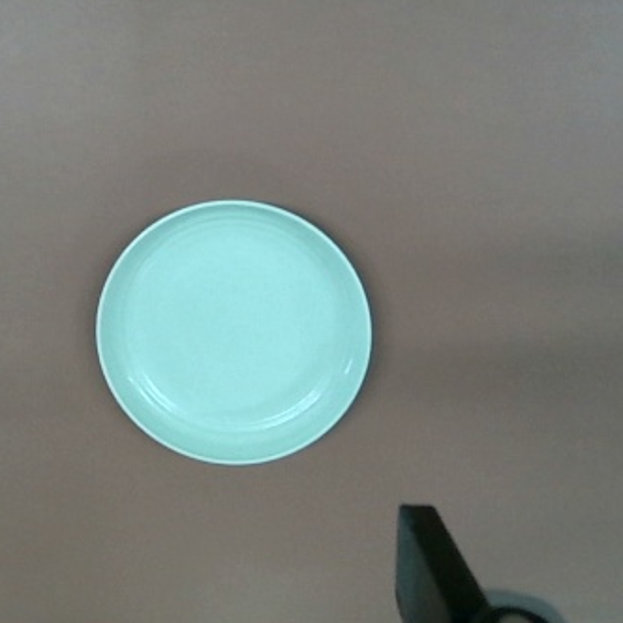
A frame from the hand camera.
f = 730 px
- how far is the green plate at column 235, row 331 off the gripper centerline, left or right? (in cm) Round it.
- Just about 1 centimeter right.
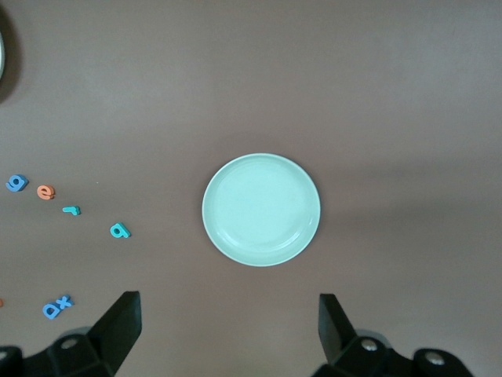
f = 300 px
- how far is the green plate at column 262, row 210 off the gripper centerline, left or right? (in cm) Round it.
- Just about 3 centimeters right.
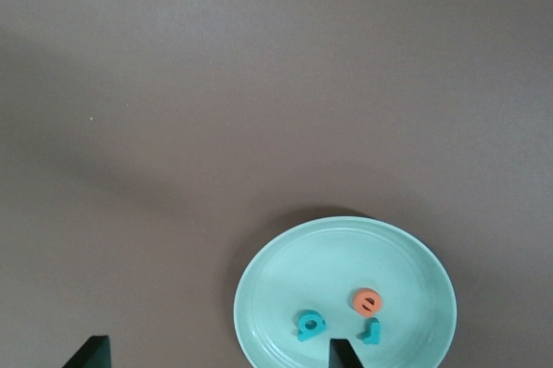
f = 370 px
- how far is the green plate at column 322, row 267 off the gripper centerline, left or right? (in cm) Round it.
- Just about 8 centimeters right.
